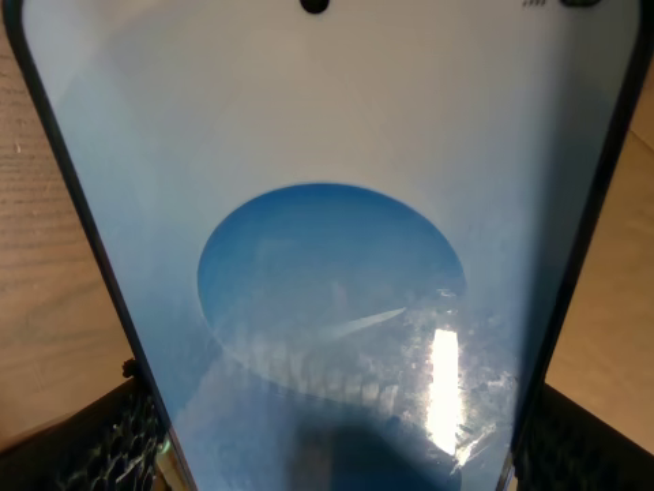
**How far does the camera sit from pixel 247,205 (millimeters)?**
About 74 millimeters.

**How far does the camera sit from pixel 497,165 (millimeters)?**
About 67 millimeters.

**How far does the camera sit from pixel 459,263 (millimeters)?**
About 75 millimeters.

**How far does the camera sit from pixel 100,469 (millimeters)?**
About 72 millimeters.

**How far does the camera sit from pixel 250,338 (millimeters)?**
About 85 millimeters.

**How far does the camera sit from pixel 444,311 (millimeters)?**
About 79 millimeters.

